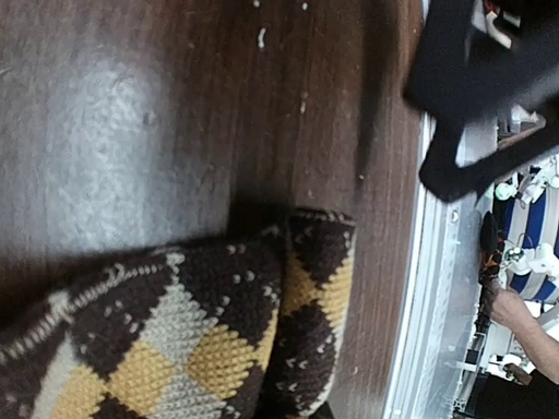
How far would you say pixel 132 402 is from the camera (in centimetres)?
5.4

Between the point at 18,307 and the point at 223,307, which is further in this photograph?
the point at 223,307

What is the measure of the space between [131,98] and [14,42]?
2.2 cm

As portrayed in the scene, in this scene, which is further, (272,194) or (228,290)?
(272,194)

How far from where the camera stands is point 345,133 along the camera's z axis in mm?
118

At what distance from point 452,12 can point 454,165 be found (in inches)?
2.76

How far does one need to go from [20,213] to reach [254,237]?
0.154 ft

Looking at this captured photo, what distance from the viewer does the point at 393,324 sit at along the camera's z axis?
18.5 centimetres

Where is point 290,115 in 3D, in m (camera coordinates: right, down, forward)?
(0.003, -0.024, 0.093)

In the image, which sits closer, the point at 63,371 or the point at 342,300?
the point at 63,371

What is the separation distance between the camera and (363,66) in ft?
0.411

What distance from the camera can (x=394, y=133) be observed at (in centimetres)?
15.7

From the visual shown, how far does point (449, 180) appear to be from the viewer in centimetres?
12.4

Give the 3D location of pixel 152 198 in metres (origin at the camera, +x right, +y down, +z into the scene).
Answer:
(-0.022, -0.002, 0.062)

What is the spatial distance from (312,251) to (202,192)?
25 millimetres

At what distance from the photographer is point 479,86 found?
0.063m

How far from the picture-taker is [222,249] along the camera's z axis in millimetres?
70

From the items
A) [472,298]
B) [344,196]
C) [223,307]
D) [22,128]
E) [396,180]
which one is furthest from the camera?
[472,298]

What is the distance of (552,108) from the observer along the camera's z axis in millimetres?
104

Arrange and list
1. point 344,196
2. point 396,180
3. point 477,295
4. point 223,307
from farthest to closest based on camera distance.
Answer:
1. point 477,295
2. point 396,180
3. point 344,196
4. point 223,307

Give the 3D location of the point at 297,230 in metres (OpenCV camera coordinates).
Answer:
(0.004, 0.004, 0.077)

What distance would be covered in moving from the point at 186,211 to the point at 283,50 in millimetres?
49
